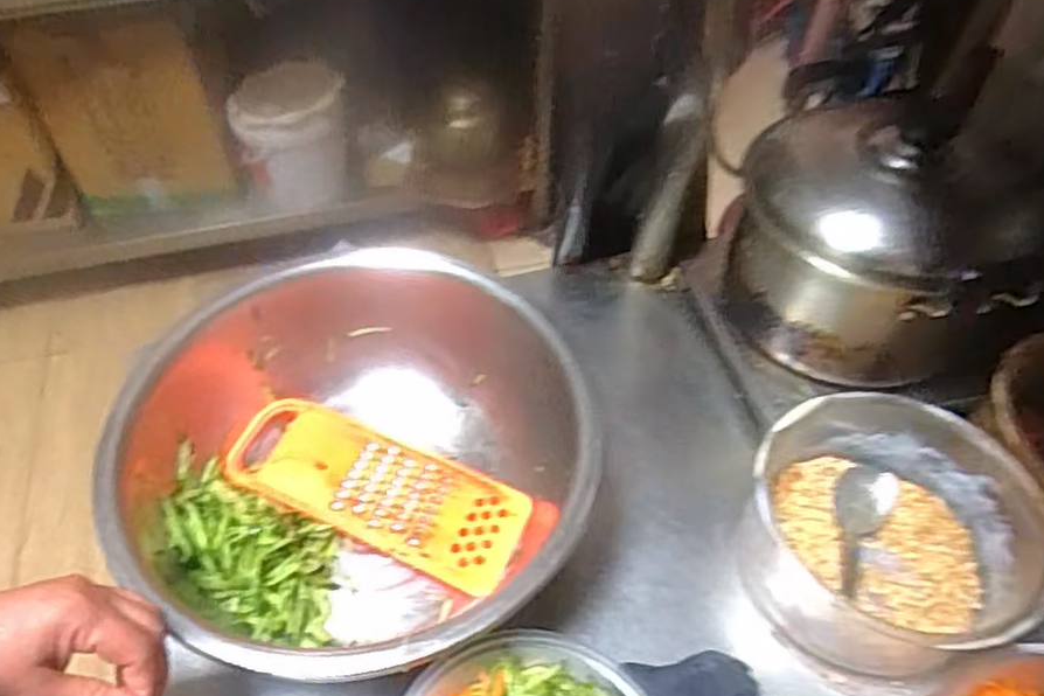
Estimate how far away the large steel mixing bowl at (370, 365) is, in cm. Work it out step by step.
Edges: (91, 473), (601, 473)
Actual size ≈ 37.7 cm
Size in pixels = 601 − 91 = 510 px
Focal length ≈ 770 px
Depth = focal length × actual size / size in pixels = 770 × 37.7 / 510 = 56.9 cm
